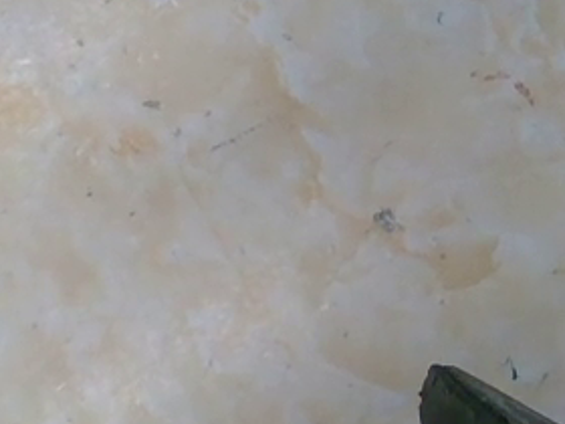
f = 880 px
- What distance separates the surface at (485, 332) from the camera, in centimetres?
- about 27cm
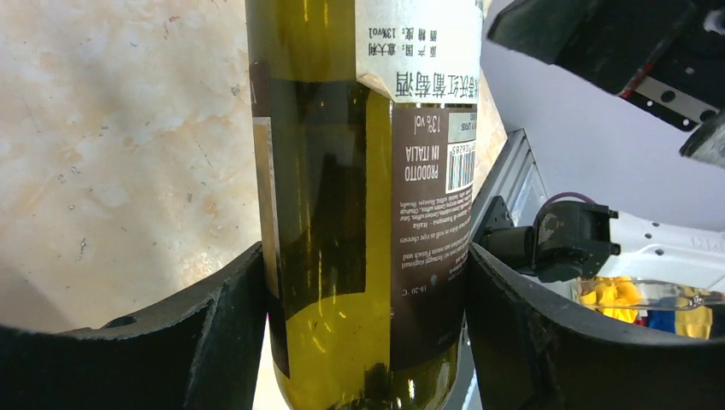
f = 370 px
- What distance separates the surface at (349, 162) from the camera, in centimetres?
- about 10cm
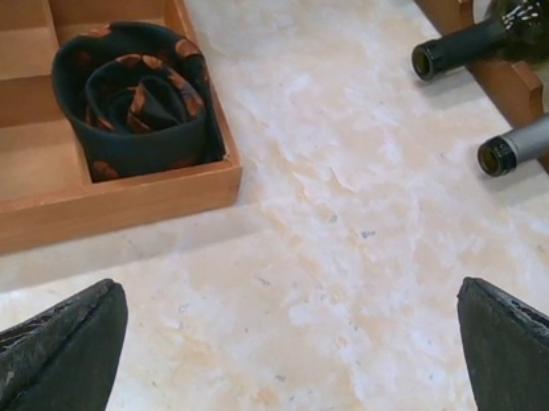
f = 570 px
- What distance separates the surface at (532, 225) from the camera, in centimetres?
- about 42cm
